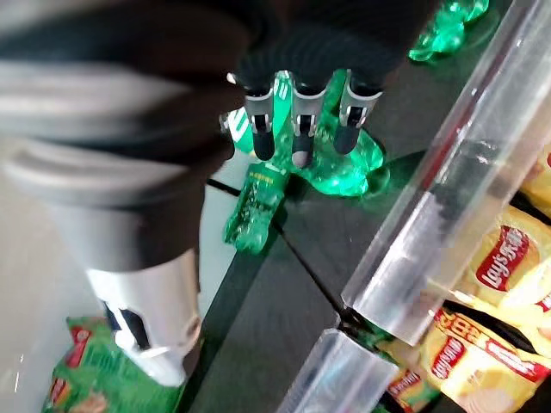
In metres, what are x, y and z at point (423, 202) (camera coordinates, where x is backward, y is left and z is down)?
(-0.159, -0.093, -0.010)

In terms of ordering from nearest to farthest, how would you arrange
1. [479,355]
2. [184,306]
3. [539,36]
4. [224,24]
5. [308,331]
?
[224,24] → [184,306] → [539,36] → [308,331] → [479,355]

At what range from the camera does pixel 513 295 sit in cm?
32.4

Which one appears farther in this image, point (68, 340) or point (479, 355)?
point (68, 340)

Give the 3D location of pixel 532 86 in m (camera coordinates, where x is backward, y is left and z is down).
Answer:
(-0.136, -0.138, -0.068)

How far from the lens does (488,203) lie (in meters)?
0.150

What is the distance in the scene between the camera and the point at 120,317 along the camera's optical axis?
2.56 inches

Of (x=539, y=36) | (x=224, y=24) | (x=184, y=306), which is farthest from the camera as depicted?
(x=539, y=36)

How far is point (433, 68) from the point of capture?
185 mm

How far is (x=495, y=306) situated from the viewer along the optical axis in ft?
1.098

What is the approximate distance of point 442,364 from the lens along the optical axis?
0.381 metres

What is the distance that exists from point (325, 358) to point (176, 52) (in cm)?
19.1

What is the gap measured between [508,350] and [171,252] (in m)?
0.451

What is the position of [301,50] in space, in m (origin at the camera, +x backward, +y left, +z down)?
(-0.075, -0.011, -0.047)

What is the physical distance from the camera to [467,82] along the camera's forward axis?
0.159 metres

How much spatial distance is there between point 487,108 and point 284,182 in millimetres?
215

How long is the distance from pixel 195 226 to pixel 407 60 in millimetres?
233

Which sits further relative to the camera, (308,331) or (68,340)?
(68,340)

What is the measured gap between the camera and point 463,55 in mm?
166

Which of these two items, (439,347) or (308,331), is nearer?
(308,331)

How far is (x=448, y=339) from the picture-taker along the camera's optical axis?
0.382m

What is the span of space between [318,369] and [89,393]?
39.1cm

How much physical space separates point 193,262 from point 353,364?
0.511ft
